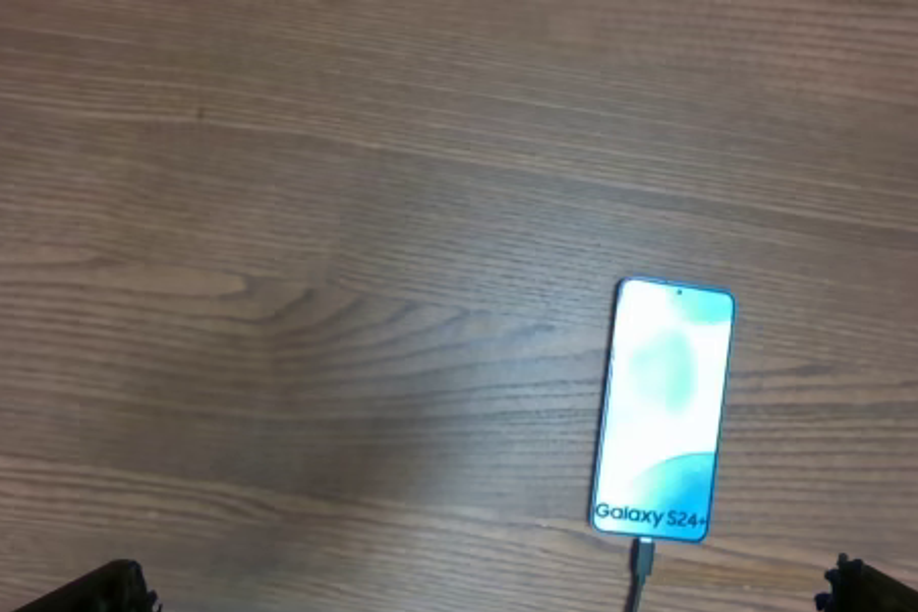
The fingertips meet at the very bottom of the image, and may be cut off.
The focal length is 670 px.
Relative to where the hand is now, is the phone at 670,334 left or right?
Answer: Right.
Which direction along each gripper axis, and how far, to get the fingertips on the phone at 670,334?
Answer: Right by 122mm, then down by 89mm, then forward by 305mm.
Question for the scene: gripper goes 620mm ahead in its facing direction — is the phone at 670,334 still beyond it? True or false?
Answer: False.
